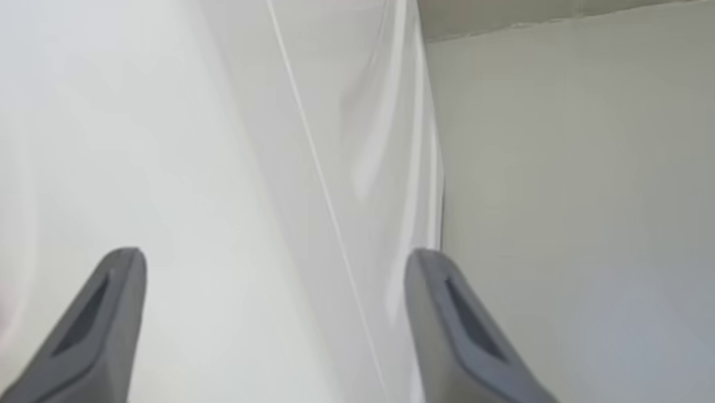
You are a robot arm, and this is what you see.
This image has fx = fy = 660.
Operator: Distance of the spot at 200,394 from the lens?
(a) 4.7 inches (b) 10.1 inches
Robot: b
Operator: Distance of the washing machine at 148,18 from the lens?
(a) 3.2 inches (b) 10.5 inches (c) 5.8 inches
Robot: c
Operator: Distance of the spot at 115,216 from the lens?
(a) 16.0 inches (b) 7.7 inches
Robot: b
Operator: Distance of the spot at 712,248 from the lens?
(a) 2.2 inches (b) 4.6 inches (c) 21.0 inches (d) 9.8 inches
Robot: c
